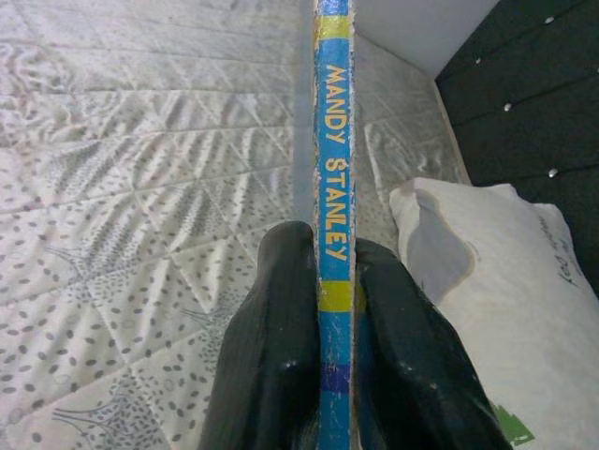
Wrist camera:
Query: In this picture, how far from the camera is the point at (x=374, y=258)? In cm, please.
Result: 7.7 cm
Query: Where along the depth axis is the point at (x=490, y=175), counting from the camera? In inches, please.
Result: 35.8 in
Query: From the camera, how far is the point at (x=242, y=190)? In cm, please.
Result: 57.0 cm
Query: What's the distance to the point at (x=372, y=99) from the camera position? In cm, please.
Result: 97.7 cm
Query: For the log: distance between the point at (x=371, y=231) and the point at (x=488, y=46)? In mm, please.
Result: 775 mm
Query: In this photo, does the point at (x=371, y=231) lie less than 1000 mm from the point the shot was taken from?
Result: Yes
